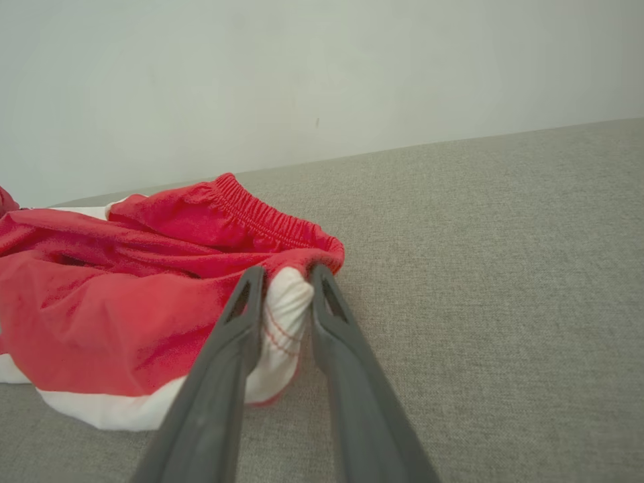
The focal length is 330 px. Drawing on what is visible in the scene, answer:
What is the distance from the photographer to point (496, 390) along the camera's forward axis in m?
0.141

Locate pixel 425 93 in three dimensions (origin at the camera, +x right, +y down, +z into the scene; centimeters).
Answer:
(15.2, -21.7, 50.9)

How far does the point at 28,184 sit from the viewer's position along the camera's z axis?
762mm

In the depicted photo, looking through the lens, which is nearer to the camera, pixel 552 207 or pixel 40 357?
pixel 40 357

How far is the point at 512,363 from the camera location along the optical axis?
149mm

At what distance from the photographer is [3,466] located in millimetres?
157

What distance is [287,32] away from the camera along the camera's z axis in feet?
1.627

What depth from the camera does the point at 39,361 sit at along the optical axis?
6.82 inches

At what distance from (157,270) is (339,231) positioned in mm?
134

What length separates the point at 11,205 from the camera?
416mm

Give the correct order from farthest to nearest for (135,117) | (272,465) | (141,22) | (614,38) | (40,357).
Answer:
(135,117) > (141,22) > (614,38) > (40,357) > (272,465)

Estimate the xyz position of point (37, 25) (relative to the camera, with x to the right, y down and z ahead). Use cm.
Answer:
(-50.0, -38.3, 54.7)

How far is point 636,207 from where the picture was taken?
8.45 inches

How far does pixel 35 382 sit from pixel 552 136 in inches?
17.74

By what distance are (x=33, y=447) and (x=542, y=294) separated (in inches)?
11.62

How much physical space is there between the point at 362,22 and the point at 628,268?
0.446 m

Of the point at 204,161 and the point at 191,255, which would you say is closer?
the point at 191,255

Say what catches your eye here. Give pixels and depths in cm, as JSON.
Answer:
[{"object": "shorts", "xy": [103, 308], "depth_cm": 16.0}]
